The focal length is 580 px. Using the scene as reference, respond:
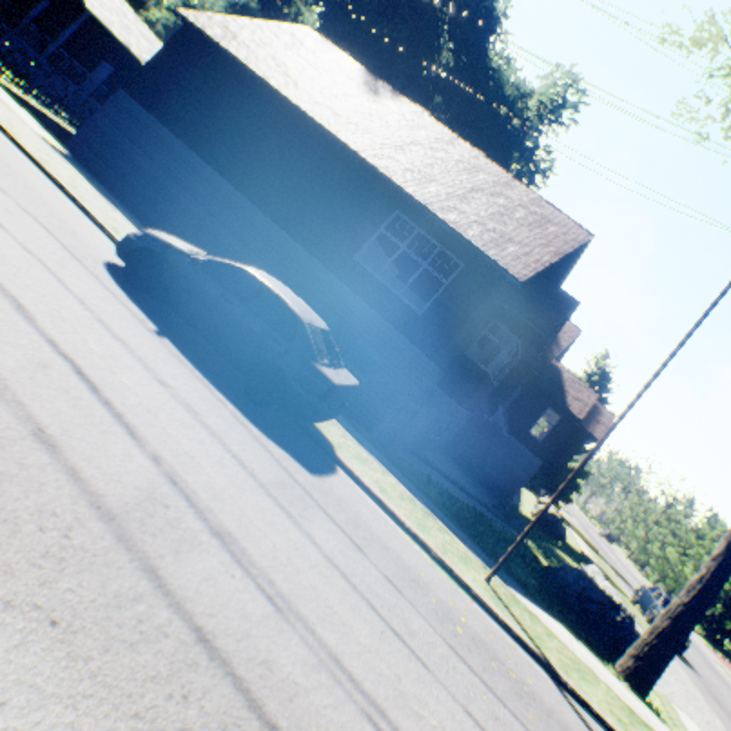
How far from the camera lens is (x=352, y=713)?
474 cm

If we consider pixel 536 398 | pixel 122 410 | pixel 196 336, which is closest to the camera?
pixel 122 410

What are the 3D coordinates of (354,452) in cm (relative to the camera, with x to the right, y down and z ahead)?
(-13, 166, 1181)

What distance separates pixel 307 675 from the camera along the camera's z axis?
474 centimetres

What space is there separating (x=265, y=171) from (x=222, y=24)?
23.5 ft

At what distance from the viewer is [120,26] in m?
32.7

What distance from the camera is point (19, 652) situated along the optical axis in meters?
3.26

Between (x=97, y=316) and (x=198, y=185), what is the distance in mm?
13293

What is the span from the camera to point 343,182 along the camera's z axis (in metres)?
18.6

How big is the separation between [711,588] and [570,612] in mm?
3725

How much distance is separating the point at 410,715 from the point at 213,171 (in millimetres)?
18316

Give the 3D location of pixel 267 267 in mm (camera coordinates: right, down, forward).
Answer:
(-2998, -3202, 18895)

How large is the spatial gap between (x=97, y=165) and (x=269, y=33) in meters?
8.61

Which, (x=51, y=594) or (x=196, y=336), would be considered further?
(x=196, y=336)

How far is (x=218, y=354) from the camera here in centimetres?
1104

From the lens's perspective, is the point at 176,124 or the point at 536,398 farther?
the point at 536,398

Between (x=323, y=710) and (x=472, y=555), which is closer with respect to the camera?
(x=323, y=710)

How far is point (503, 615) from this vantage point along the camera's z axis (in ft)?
31.7

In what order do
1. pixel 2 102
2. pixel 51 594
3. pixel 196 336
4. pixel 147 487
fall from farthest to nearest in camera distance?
pixel 2 102 → pixel 196 336 → pixel 147 487 → pixel 51 594

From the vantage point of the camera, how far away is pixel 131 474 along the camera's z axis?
537 cm

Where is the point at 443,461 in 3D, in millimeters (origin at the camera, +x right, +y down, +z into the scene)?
(4372, 5039, 31569)

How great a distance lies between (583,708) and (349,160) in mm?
15822

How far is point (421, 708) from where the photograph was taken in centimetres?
554
